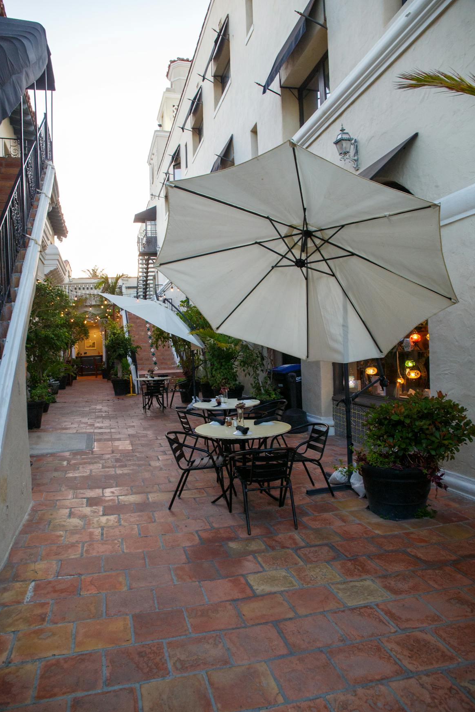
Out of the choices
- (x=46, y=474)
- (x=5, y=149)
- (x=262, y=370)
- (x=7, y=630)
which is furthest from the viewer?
(x=262, y=370)

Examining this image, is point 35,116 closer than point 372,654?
No

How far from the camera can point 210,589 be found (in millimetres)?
3354

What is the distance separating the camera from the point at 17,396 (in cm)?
444

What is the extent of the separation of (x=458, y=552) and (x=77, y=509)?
12.5 ft

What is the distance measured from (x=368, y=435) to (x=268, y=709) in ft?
9.84

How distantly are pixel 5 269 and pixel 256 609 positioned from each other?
4036 mm

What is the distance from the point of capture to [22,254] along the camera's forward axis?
569 centimetres

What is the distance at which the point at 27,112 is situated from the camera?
875 centimetres

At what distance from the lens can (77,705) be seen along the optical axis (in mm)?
2273

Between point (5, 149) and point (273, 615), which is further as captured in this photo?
point (5, 149)

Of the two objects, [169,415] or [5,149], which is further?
[169,415]

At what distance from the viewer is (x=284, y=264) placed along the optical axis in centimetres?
511

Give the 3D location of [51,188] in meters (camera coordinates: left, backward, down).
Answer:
(3.09, -7.85, -2.78)

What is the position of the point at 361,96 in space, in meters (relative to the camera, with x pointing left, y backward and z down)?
(-1.81, -6.88, -3.79)

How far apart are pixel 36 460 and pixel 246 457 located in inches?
147

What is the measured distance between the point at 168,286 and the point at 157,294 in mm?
774

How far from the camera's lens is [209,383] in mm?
13264

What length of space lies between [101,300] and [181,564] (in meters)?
23.6

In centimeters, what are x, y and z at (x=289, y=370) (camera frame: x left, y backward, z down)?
(-108, -982, 30)

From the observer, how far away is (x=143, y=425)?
1071 centimetres

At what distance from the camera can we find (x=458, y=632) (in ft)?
9.07

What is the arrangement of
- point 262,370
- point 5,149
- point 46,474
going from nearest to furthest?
point 46,474 < point 5,149 < point 262,370
